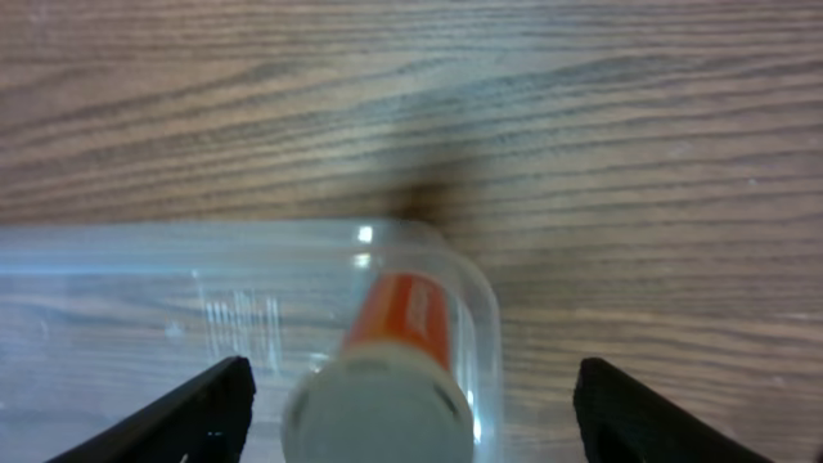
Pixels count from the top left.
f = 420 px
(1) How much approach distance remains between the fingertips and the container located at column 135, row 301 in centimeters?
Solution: Around 11.6 cm.
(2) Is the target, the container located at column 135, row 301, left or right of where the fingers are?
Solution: Left.
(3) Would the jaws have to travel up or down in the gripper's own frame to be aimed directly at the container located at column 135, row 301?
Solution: Down.
